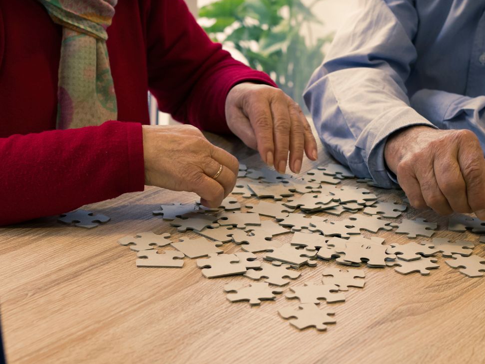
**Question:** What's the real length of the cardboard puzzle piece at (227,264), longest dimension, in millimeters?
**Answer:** 52

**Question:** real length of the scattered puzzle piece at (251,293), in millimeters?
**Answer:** 45

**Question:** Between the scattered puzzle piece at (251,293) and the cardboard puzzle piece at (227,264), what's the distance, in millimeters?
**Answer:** 52

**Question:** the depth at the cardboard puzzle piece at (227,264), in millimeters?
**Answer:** 839

